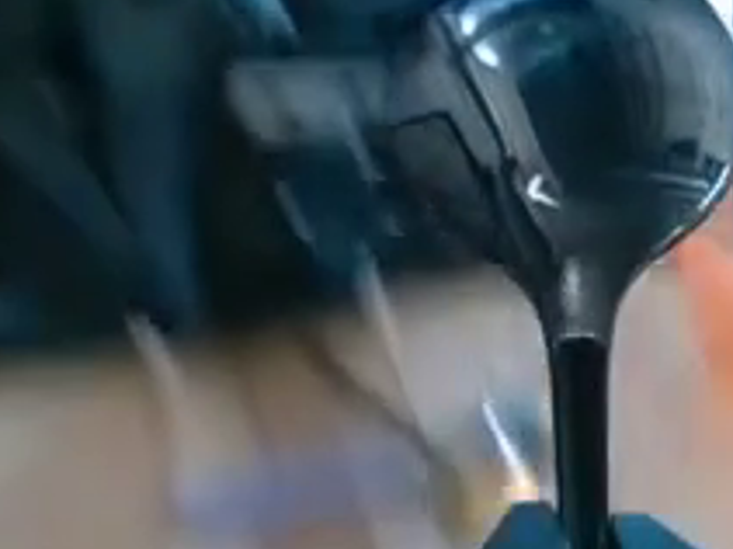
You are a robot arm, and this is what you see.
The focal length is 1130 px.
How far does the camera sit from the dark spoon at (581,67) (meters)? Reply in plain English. Relative to the camera, the dark spoon at (581,67) sits at a depth of 0.102 meters.
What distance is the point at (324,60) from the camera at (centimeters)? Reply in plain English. Measured from the camera, the point at (324,60) is 28.9 centimeters away.
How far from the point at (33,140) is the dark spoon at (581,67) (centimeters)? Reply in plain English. Straight-line distance, the dark spoon at (581,67) to the point at (33,140): 14.2 centimeters.
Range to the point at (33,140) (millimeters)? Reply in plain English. Looking through the camera, the point at (33,140) is about 219 millimeters away.
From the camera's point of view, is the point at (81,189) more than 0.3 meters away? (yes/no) no
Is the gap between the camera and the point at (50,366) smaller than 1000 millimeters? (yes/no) yes
